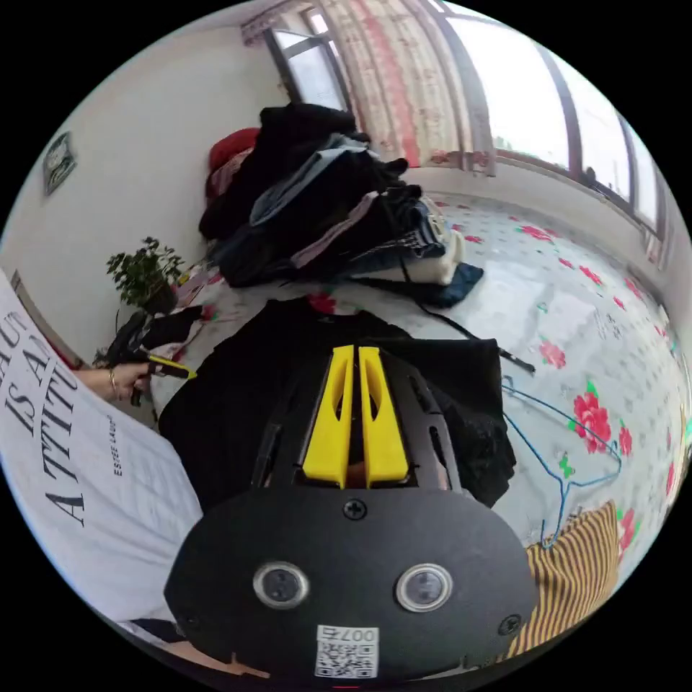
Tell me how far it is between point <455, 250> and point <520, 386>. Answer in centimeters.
Just about 38.7 centimeters.
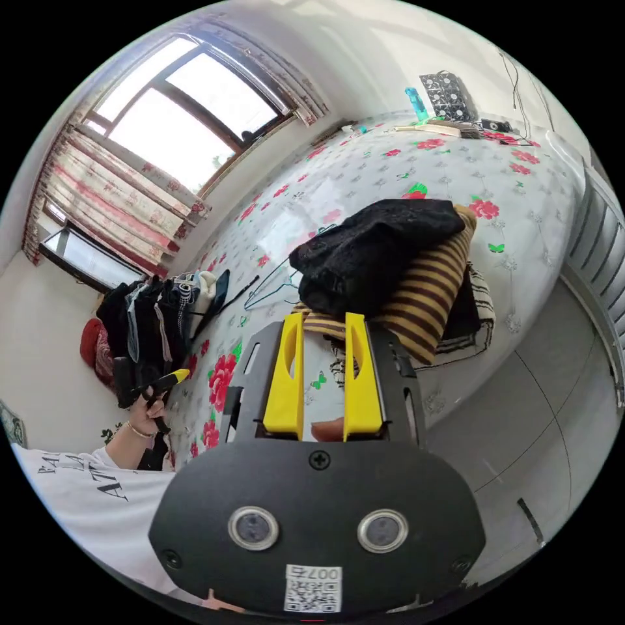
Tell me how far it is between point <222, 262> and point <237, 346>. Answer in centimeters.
Just about 75.8 centimeters.
